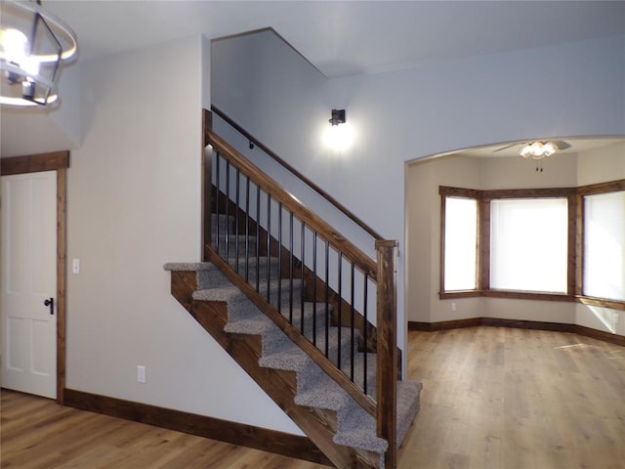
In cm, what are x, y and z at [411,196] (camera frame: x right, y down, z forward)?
(159, -60, 643)

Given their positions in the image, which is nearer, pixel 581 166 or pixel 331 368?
pixel 331 368

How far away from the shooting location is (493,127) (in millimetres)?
3174

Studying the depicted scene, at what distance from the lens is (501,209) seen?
6750mm

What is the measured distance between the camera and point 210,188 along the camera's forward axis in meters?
3.01

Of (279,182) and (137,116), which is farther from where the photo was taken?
(279,182)

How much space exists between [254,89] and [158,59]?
1.33m

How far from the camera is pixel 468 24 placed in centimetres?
275

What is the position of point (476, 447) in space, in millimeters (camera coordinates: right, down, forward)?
(1124, 1460, 2746)

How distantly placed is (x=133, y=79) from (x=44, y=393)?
9.35 feet

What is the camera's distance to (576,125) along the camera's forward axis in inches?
115

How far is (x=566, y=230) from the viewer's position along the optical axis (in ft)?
20.7

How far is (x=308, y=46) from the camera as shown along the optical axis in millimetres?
3104

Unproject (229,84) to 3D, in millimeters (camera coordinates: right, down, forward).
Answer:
(-925, -1660, 4426)

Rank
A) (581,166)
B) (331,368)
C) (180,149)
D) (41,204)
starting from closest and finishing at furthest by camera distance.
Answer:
(331,368)
(180,149)
(41,204)
(581,166)

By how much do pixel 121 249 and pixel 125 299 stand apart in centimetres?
40

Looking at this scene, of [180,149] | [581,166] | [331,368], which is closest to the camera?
[331,368]

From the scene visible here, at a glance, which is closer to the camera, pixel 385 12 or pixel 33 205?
pixel 385 12

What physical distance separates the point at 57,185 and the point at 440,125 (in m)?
3.35

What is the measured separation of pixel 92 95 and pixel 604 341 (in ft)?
22.7

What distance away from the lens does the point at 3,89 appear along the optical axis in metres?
2.94

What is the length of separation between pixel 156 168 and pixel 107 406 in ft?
6.42

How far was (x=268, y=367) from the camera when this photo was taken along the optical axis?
2553 millimetres
